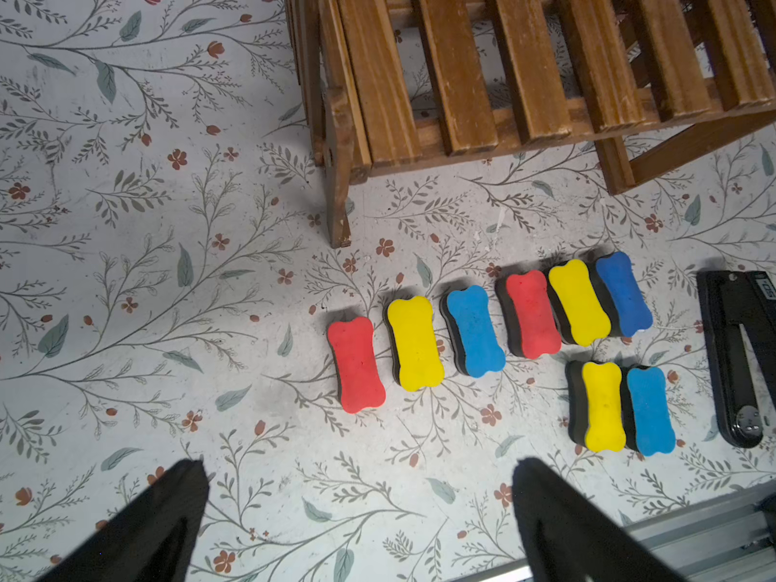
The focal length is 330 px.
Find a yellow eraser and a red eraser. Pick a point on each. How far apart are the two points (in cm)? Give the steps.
Yellow eraser: at (408, 312), depth ≈ 27.1 cm
Red eraser: at (349, 334), depth ≈ 26.4 cm
Offset in the image plane ≈ 5.1 cm
Depth offset = 27.1 - 26.4 = 0.7 cm
Total distance = √(offset in the image plane² + depth offset²) = √(5.1² + 0.7²) = 5.1 cm
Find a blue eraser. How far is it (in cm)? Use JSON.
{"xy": [482, 354], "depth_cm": 27.4}
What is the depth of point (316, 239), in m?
0.29
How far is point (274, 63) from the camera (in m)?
0.30
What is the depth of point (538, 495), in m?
0.08
